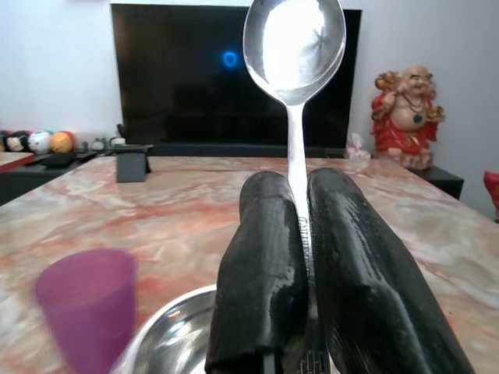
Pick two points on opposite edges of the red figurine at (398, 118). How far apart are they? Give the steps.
True size ≈ 27.1 cm
Endpoints: (372, 118), (442, 118)
Size in the image = 442 − 372 = 70 px
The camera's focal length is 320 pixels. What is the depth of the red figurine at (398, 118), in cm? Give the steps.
Distance from the camera = focal length × true size ÷ size in the image = 320 × 27.1 ÷ 70 = 123.9 cm
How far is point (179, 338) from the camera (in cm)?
21.3
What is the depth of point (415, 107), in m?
1.21
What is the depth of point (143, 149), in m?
0.66
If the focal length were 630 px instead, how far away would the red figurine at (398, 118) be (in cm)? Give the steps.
Distance from the camera = focal length × true size ÷ size in the image = 630 × 27.1 ÷ 70 = 243.9 cm
